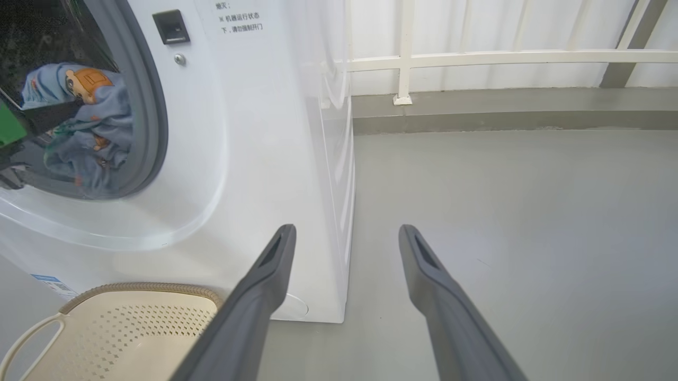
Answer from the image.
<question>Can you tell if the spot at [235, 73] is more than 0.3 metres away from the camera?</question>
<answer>No.</answer>
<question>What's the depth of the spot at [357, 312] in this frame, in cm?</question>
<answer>45.4 centimetres.</answer>
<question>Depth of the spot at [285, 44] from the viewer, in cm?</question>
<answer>16.7 centimetres.</answer>
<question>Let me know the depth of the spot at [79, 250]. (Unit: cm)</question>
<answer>35.6 centimetres.</answer>
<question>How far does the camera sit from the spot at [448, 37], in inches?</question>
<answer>32.9 inches.</answer>
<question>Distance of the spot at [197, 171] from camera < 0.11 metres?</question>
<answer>No.</answer>
